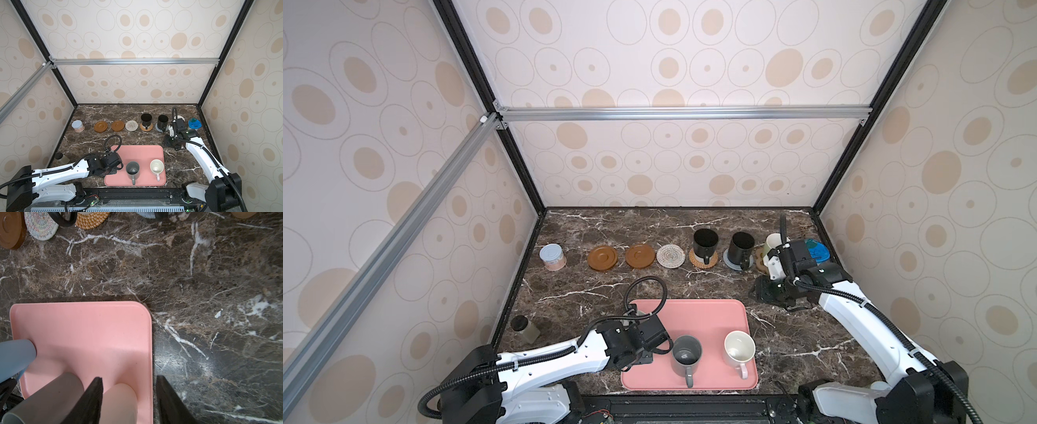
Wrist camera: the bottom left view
Give me the fingertip distance to the grey cup at (51,394).
Estimated at 23.0 cm.
How much reach is still needed along the approach axis to get level with the pink tray at (87,327)?
About 16.3 cm.
Relative to the hand, does the pink tray at (87,327) fall on the left or right?
That's left.
